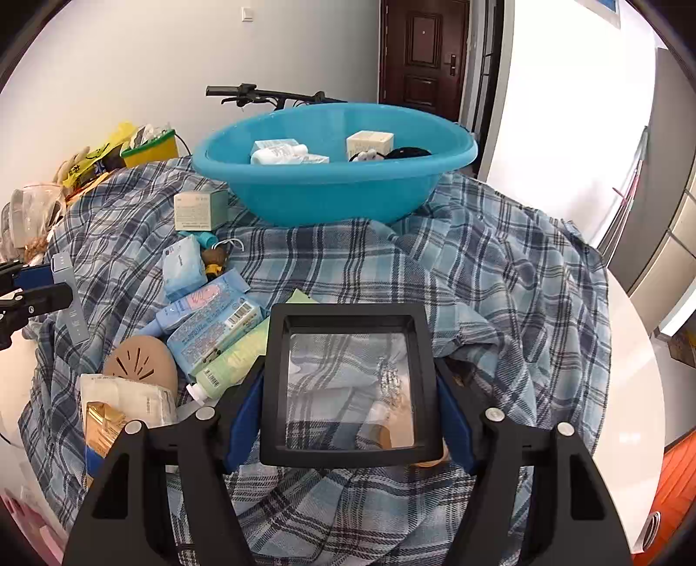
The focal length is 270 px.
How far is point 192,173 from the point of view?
394mm

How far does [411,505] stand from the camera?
0.353 ft

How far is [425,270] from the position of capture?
205 mm

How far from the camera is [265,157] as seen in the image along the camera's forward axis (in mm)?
311

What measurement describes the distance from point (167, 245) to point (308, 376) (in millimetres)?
284

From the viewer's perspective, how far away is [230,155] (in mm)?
314

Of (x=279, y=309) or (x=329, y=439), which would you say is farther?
(x=279, y=309)

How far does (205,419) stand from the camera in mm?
68

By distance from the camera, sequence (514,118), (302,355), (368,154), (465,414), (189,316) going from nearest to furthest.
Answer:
(465,414) < (302,355) < (189,316) < (368,154) < (514,118)

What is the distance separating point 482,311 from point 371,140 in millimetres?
275

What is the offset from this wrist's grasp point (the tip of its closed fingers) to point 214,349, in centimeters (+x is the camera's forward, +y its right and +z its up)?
(3.7, -9.3, -0.4)

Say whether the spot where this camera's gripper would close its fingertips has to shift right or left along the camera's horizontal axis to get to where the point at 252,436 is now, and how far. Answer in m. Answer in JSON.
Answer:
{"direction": "left", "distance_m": 0.034}

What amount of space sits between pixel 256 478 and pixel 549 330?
261 mm

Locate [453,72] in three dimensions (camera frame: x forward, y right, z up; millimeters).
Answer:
(2555, 1483, 3021)

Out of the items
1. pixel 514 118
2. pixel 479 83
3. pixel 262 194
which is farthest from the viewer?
pixel 479 83

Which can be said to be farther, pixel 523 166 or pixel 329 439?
pixel 523 166

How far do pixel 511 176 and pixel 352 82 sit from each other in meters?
2.070

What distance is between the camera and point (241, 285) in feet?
0.746

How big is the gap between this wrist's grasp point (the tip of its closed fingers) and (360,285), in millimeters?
94

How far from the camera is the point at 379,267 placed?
213 millimetres

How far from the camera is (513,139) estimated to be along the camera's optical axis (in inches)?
40.98

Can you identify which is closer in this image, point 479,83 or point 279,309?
point 279,309

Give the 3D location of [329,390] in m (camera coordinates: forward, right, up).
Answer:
(0.100, -0.007, -0.039)

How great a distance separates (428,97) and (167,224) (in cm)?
405.9

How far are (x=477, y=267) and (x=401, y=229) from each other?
87 mm

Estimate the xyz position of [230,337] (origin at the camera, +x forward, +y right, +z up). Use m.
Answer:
(0.174, -0.082, -0.032)

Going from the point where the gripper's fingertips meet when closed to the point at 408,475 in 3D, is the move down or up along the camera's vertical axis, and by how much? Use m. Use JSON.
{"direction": "down", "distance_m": 0.071}
